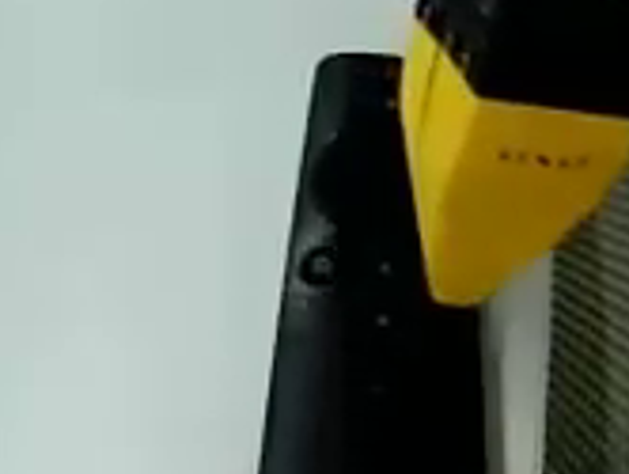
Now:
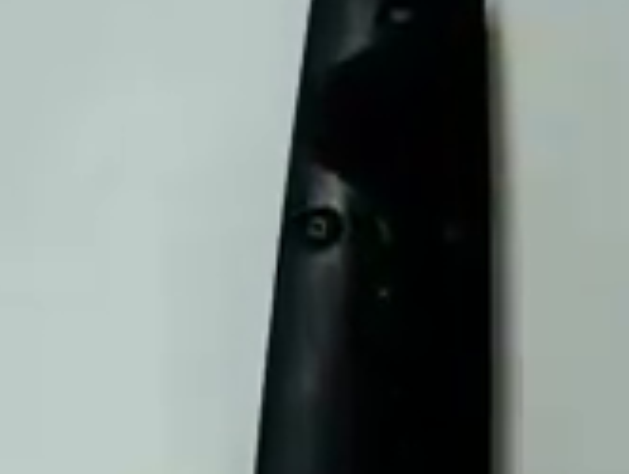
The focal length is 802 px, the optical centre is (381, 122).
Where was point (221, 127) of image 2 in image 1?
[93, 197]
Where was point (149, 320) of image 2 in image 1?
[24, 349]
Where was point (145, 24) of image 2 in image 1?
[34, 125]
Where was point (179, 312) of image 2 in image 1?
[50, 342]
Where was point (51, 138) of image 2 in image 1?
out of view
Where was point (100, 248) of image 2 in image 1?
out of view
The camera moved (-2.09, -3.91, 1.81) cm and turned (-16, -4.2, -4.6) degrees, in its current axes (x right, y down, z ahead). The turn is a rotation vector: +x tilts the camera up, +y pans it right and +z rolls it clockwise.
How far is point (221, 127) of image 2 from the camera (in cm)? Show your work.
Match in image 1: (93, 197)
Lens distortion: too large to triangulate
Depth by eye ~ 16.4 cm
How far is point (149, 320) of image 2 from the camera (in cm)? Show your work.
Match in image 1: (24, 349)
Lens distortion: too large to triangulate
Depth by eye ~ 14.2 cm
